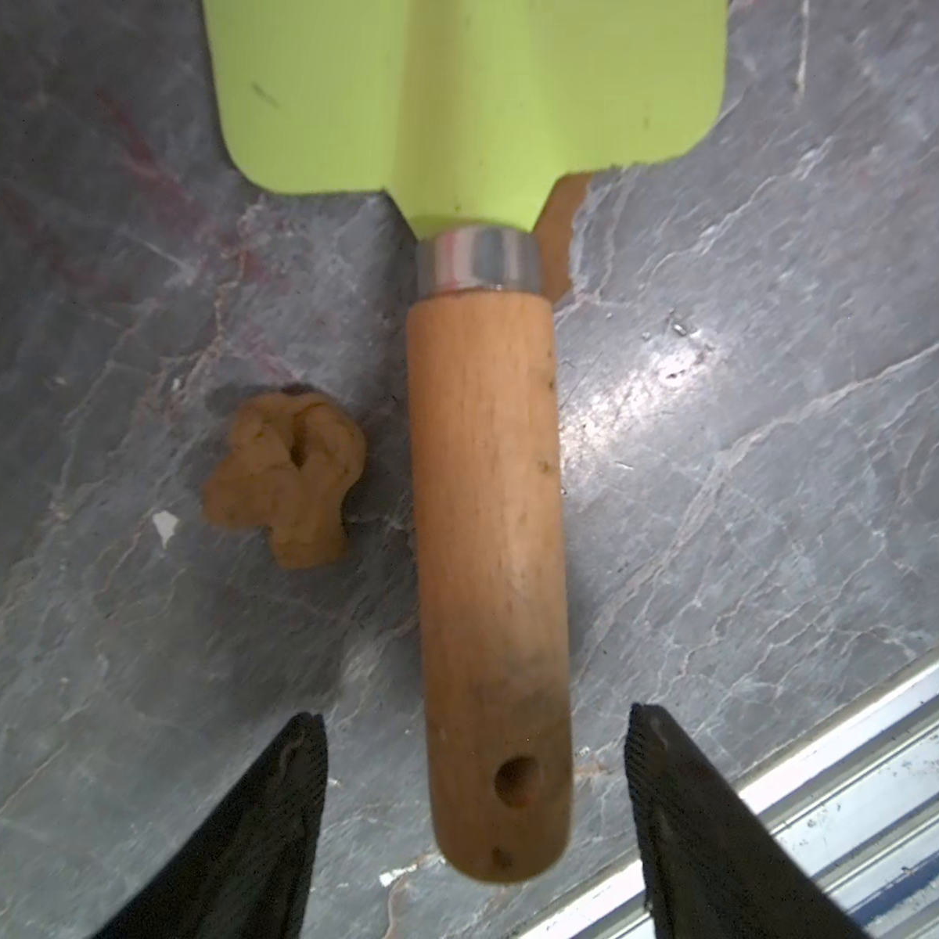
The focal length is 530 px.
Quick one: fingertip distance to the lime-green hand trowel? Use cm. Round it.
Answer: about 10cm
